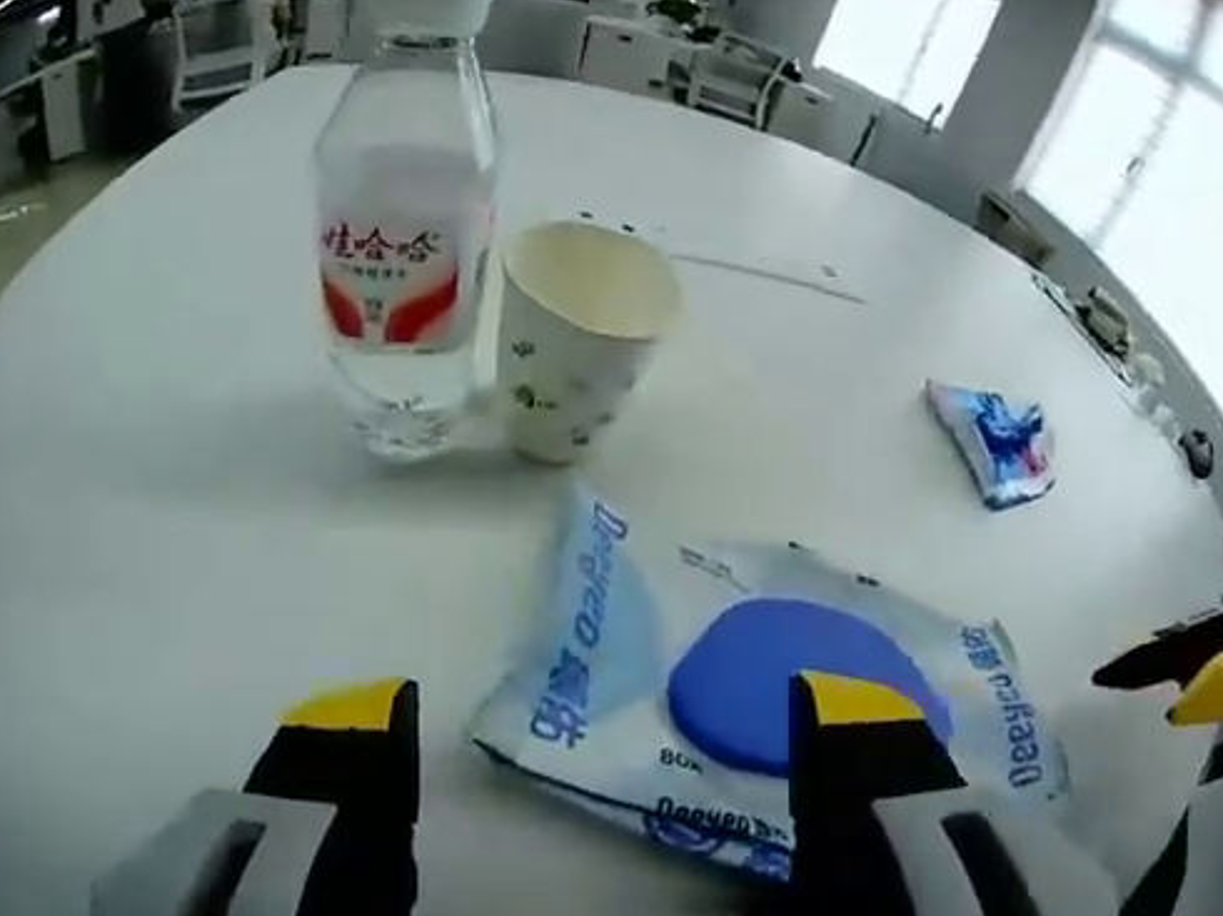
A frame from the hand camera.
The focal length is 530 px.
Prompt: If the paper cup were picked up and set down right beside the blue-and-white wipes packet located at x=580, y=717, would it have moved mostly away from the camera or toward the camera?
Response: Toward the camera.

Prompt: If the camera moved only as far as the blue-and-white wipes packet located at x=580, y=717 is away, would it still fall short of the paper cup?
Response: Yes.

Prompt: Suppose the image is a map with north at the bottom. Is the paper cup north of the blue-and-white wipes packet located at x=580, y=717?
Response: No.

